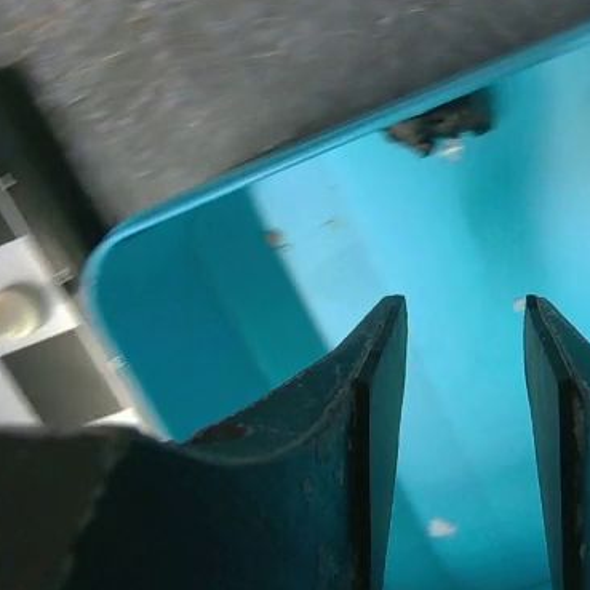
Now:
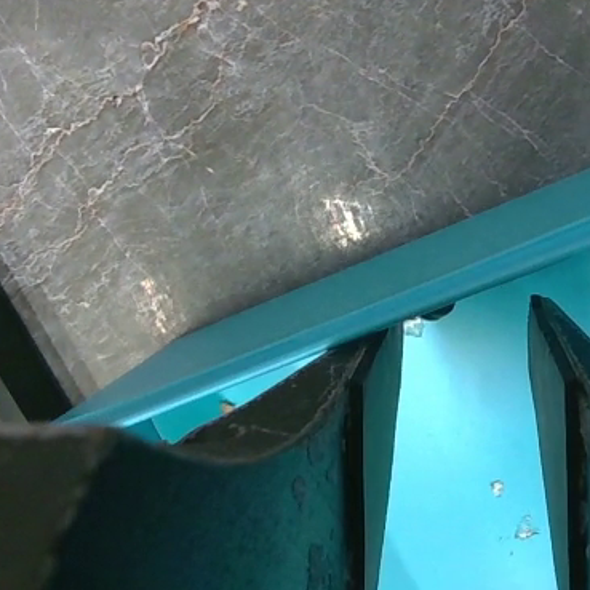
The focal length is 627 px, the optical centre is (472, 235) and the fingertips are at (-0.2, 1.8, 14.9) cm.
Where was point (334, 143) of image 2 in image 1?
out of view
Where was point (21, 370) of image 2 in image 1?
[57, 187]
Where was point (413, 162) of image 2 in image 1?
out of view
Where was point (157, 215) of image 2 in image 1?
[204, 29]
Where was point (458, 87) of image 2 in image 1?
out of view
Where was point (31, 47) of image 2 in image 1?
out of view
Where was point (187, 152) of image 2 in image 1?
out of view
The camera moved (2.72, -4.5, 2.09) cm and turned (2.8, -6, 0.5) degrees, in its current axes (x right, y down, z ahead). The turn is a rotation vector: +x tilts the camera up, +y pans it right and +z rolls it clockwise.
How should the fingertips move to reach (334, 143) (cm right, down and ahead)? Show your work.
Match in image 1: out of view, so can't triangulate
Depth ~ 16.0 cm
Right of the camera = (x - centre x) * depth / focal length = (334 - 472) * 16.0 / 627 = -3.5 cm
Down from the camera = (y - centre y) * depth / focal length = (143 - 235) * 16.0 / 627 = -2.3 cm
From the fingertips = (right, down, depth) - fingertips = (-3.5, -2.3, 16.0) - (-0.2, 1.8, 14.9) = (-3.3, -4.1, 1.1) cm
Between the fingers? no
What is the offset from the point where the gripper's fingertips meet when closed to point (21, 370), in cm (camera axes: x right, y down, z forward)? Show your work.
Match in image 1: (57, 187)
Lens distortion: small
Corrected for the turn = (57, 187) rotated by (-2.8, 6, -0.5) degrees = (146, 223)
Shift in y = 223 - 370 = -147 px
Pixels from centre = 223 - 235 = -12 px
Depth = (focal length * move down - pixels from centre * move ahead) / shift = (627 * (-4.5) - (-12) * 2.09) / (-147) = (-2821.5 - (-25.08)) / (-147) = -2796.42 / (-147) = 19.0 cm
Right of the camera ~ -13.9 cm
Down from the camera ~ 4.1 cm
From the fingertips = (right, down, depth) - fingertips = (-13.9, 4.1, 19.0) - (-0.2, 1.8, 14.9) = (-13.7, 2.3, 4.1) cm
Between the fingers? no
